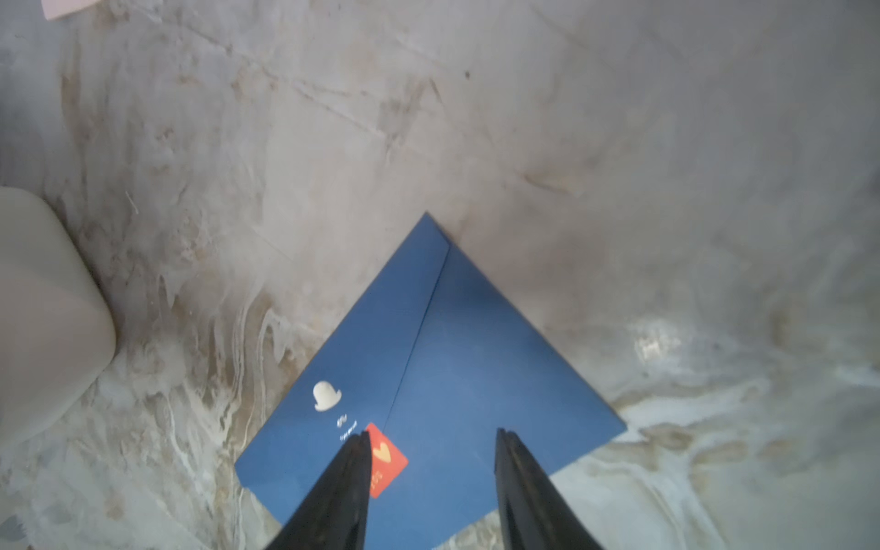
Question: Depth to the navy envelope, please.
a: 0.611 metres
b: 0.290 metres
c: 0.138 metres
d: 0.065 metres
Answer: c: 0.138 metres

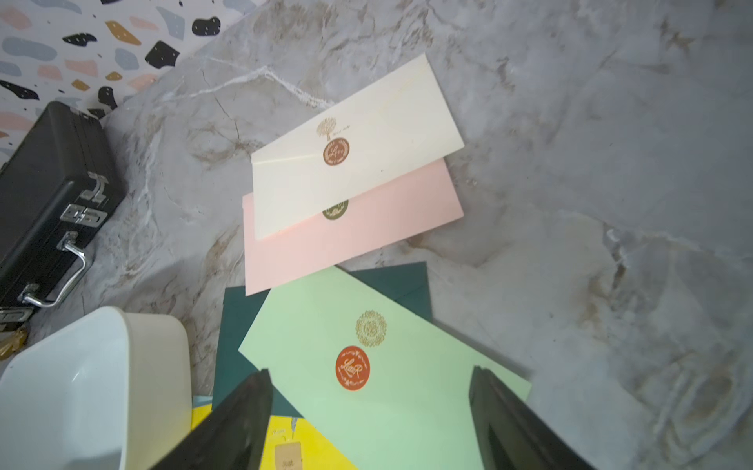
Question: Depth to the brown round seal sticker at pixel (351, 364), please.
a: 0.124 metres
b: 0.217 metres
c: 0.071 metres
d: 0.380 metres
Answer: b: 0.217 metres

